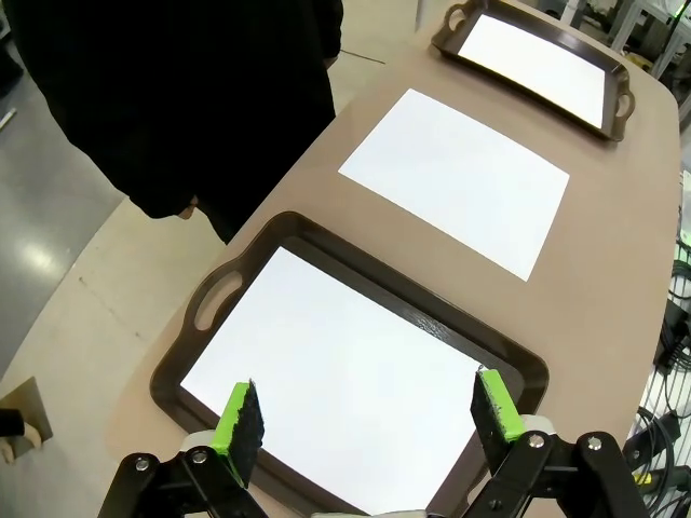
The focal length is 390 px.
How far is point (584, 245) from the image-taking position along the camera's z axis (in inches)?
19.26

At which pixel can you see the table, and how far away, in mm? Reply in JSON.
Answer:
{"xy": [615, 260], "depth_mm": 481}

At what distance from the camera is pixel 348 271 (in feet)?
1.55

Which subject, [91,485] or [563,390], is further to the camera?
[91,485]

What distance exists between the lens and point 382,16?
1975 millimetres

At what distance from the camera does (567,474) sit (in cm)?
8.1

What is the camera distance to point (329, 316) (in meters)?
0.45

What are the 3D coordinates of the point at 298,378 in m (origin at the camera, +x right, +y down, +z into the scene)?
(-0.051, 0.131, 0.427)

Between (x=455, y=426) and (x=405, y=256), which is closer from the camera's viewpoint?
(x=455, y=426)

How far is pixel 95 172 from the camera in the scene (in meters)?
1.64

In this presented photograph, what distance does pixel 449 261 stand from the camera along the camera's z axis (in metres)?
0.48

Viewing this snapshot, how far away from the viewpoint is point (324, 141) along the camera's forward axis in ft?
1.82

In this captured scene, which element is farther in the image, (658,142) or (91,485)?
(91,485)

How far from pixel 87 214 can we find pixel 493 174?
1744 mm

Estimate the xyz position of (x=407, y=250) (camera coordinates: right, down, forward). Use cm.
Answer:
(8.1, -1.5, 48.9)

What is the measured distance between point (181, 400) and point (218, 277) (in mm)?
155

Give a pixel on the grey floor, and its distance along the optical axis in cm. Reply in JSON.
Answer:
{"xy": [43, 260], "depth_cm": 146.7}

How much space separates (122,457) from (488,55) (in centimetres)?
87.2

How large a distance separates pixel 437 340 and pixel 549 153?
360 millimetres
